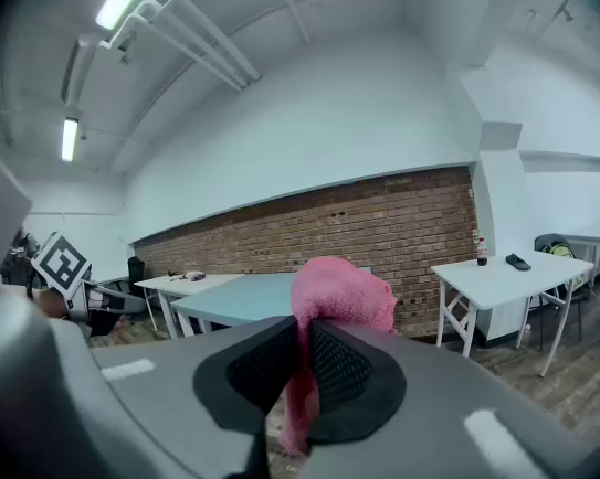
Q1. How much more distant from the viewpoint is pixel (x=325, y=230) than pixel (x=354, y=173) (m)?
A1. 0.24 meters.

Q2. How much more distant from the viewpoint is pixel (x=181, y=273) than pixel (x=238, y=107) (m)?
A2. 0.74 meters.

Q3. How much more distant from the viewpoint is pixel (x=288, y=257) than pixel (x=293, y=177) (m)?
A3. 0.20 meters.

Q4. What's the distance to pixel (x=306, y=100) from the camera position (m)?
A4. 1.15 meters.

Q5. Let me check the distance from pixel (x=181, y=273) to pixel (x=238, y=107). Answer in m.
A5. 2.28 meters.

